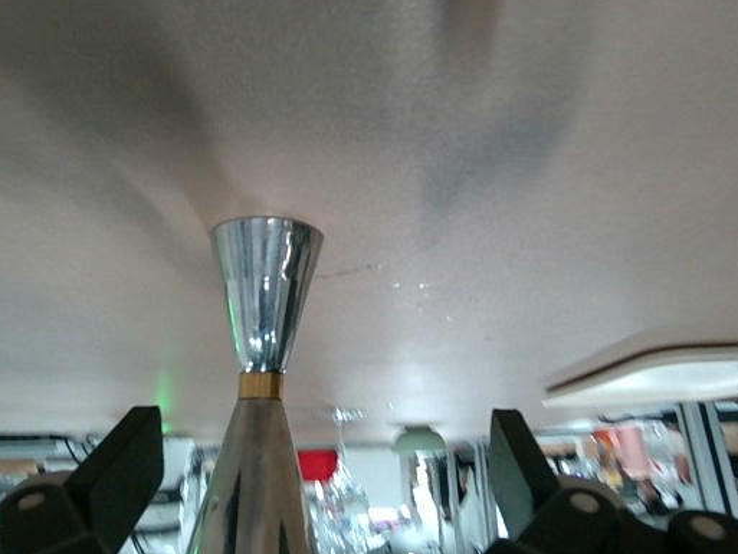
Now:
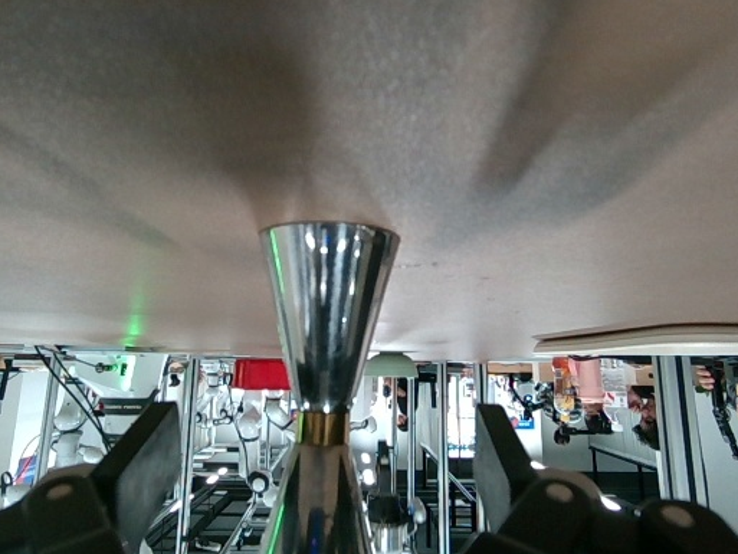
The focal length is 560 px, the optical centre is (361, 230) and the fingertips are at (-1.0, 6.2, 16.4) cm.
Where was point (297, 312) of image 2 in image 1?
[237, 296]
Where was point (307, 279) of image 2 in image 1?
[242, 266]
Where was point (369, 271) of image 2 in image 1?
[300, 259]
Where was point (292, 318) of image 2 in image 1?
[235, 303]
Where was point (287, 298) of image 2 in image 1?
[231, 291]
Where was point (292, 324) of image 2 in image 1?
[237, 305]
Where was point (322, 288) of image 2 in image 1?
[260, 272]
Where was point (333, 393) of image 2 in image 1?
[268, 358]
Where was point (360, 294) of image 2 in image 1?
[292, 278]
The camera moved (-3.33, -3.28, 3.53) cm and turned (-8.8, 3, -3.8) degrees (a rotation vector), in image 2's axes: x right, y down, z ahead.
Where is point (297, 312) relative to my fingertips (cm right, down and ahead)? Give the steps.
In image 1: (237, 296)
Lens distortion: small
With the camera's turn undone = (237, 296) rotated by (8.8, -3, 3.8) degrees = (205, 201)
Disparity in y = 201 − 312 = -111 px
Pixels from centre = 201 − 230 = -29 px
Depth = (focal length × move down − pixels from centre × move ahead) ÷ disparity = (560 × (-3.28) − (-29) × 3.53) ÷ (-111) = (-1836.8 − (-102.37)) ÷ (-111) = -1734.43 ÷ (-111) = 15.6 cm
Right of the camera = (x − centre x) × depth ÷ focal length = (297 − 361) × 15.6 ÷ 560 = -1.8 cm
Down from the camera = (y − centre y) × depth ÷ focal length = (312 − 230) × 15.6 ÷ 560 = 2.3 cm
From the fingertips = (right, down, depth) − fingertips = (-1.8, 2.3, 15.6) − (-1.0, 6.2, 16.4) = (-0.8, -3.9, -0.8) cm
Between the fingers? no
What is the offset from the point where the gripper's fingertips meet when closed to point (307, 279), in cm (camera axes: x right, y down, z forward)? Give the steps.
In image 1: (242, 266)
Lens distortion: small
With the camera's turn undone = (242, 266) rotated by (8.8, -3, 3.8) degrees = (211, 171)
Disparity in y = 171 − 279 = -108 px
Pixels from centre = 171 − 230 = -59 px
Depth = (focal length × move down − pixels from centre × move ahead) ÷ disparity = (560 × (-3.28) − (-59) × 3.53) ÷ (-108) = (-1836.8 − (-208.27)) ÷ (-108) = -1628.53 ÷ (-108) = 15.1 cm
Right of the camera = (x − centre x) × depth ÷ focal length = (307 − 361) × 15.1 ÷ 560 = -1.5 cm
Down from the camera = (y − centre y) × depth ÷ focal length = (279 − 230) × 15.1 ÷ 560 = 1.3 cm
From the fingertips = (right, down, depth) − fingertips = (-1.5, 1.3, 15.1) − (-1.0, 6.2, 16.4) = (-0.5, -4.9, -1.3) cm
Between the fingers? no
